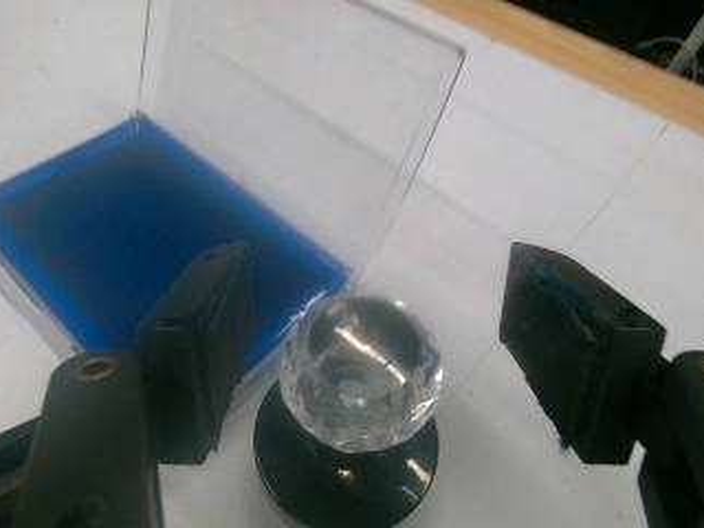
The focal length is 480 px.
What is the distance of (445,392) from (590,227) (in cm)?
11.4

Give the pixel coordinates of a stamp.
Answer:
(359,366)

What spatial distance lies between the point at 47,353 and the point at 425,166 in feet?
0.60

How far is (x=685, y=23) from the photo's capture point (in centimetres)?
135.3

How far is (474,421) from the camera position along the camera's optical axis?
163 millimetres

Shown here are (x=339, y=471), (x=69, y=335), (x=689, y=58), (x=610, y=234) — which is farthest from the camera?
(x=689, y=58)

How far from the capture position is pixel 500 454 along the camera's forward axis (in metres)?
0.16

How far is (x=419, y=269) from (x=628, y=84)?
24.6 cm

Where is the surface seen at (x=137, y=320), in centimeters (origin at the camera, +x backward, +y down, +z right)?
(-15.9, 1.9, -7.2)

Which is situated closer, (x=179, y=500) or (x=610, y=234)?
(x=179, y=500)

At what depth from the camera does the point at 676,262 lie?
216 mm

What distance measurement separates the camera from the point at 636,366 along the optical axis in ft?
0.24

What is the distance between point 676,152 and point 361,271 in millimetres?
198

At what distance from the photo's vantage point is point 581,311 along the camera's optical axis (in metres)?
0.08

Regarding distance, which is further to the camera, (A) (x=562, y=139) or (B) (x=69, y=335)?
(A) (x=562, y=139)

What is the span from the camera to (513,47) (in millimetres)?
321

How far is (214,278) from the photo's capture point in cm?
8.5

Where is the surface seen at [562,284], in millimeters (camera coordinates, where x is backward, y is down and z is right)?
(-84, 4, 37)
